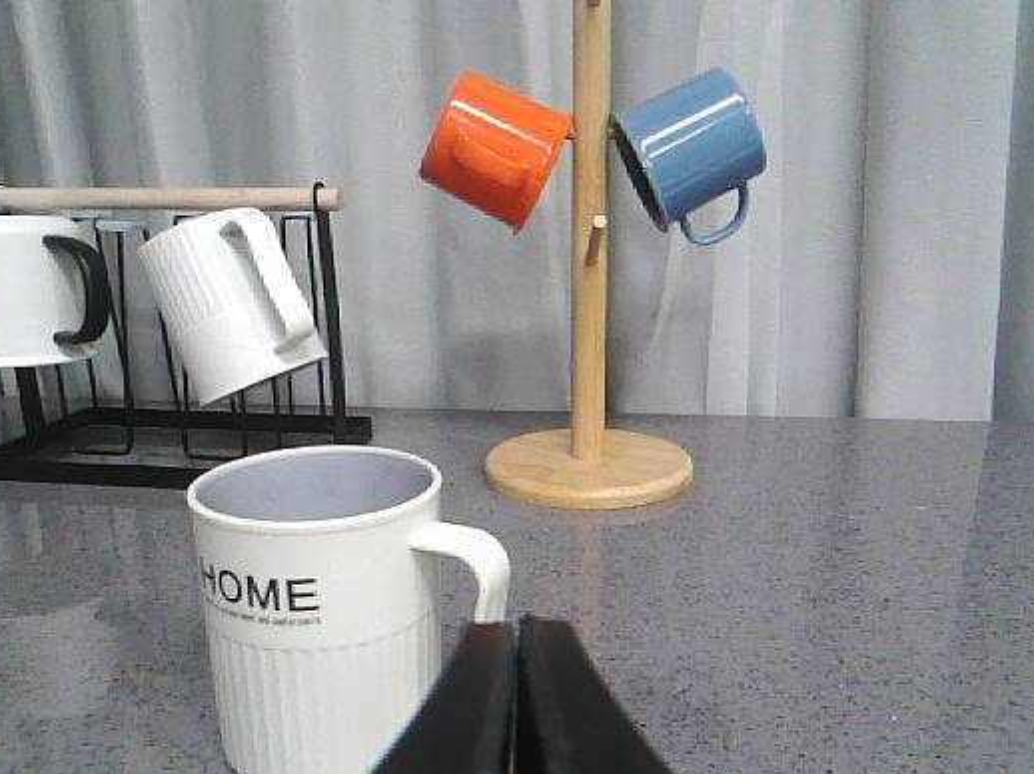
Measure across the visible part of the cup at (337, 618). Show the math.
Physical span ~ 9.7 cm
Edge pixels: (208, 637), (508, 594)
Apparent span = sqrt((508 - 208)**2 + (637 - 594)**2) = 303 px
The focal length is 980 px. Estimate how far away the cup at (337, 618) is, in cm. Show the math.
Depth = focal length * physical span / apparent span = 980 * 9.7 / 303 = 31.4 cm
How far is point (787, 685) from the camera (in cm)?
38.9
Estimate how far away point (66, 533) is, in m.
0.53
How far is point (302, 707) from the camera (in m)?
0.31
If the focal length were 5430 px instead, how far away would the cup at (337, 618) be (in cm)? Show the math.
Depth = focal length * physical span / apparent span = 5430 * 9.7 / 303 = 173.8 cm
